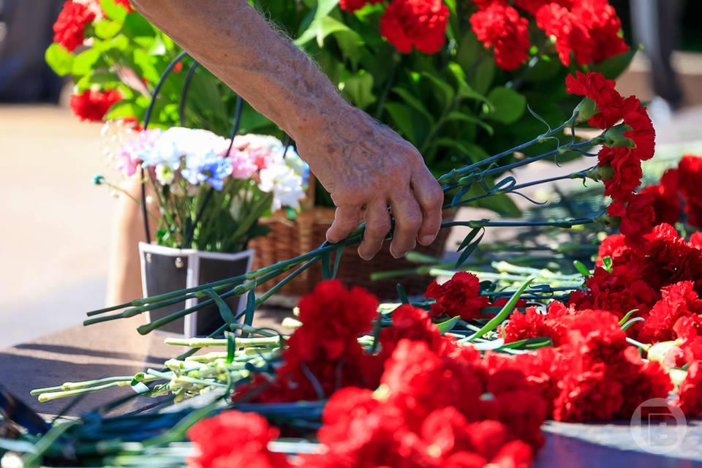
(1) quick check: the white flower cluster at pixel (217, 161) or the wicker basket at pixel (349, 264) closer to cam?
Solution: the white flower cluster
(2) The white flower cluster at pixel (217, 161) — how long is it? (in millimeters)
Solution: about 208mm
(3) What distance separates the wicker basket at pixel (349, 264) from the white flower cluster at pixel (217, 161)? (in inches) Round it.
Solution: about 12in
